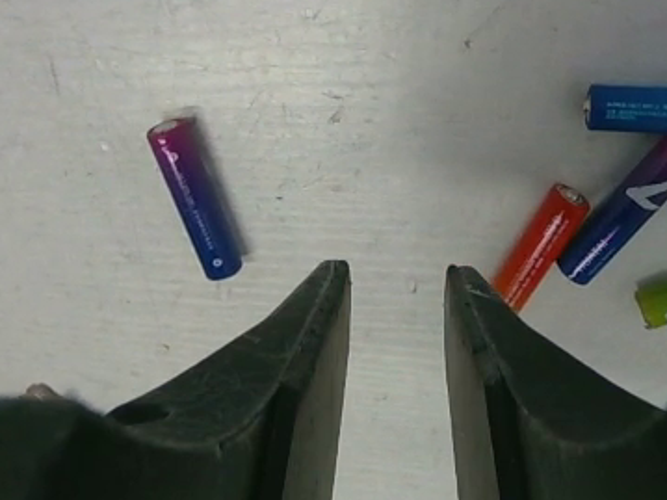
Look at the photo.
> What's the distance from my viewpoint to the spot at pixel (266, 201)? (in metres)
about 0.192 metres
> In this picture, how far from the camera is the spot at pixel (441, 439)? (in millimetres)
about 225 millimetres
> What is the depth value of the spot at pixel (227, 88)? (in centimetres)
about 17.7 centimetres
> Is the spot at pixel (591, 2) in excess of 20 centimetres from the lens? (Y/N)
N
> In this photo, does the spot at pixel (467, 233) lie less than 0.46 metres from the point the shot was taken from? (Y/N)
Y
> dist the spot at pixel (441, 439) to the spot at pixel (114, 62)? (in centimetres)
about 14.1 centimetres
